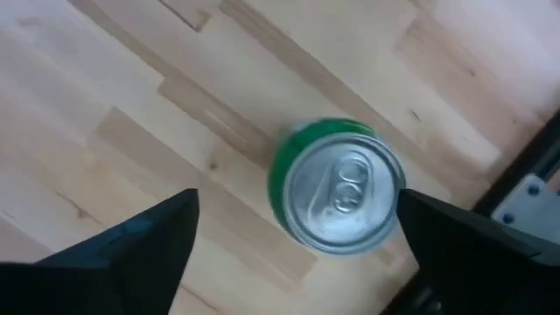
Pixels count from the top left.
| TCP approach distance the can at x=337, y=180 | 0.5in |
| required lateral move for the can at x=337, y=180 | right |
